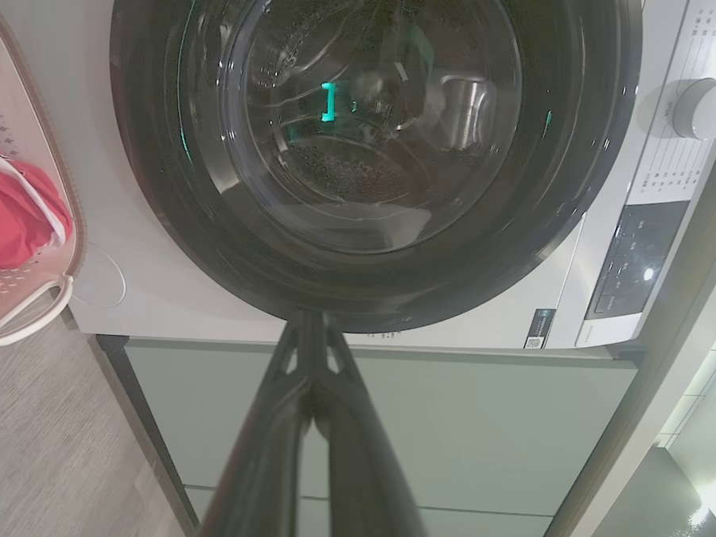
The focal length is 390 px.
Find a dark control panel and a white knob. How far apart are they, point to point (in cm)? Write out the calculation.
Dark control panel: at (630, 254), depth ≈ 46.5 cm
White knob: at (706, 107), depth ≈ 35.8 cm
Offset across the image ≈ 13.2 cm
Depth offset = 46.5 − 35.8 = 10.7 cm
Total distance = √(offset across the image² + depth offset²) = √(13.2² + 10.7²) = 17.0 cm
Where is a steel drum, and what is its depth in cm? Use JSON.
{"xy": [332, 168], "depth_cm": 47.1}
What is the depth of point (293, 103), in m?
0.443
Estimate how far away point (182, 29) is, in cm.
35.9
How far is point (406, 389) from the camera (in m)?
0.631
